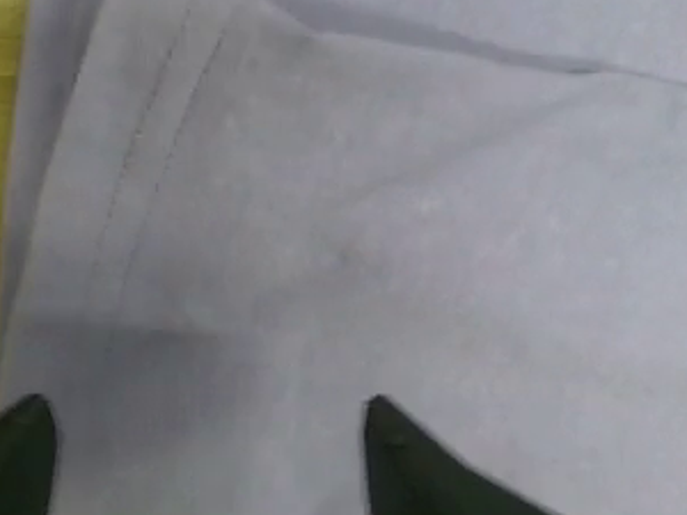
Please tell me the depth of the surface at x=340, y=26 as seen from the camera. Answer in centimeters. 17 cm.
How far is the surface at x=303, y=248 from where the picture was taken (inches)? 7 in.
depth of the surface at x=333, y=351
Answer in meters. 0.18 m.
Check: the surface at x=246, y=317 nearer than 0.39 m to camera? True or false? True.
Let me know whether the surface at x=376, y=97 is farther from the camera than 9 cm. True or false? True.
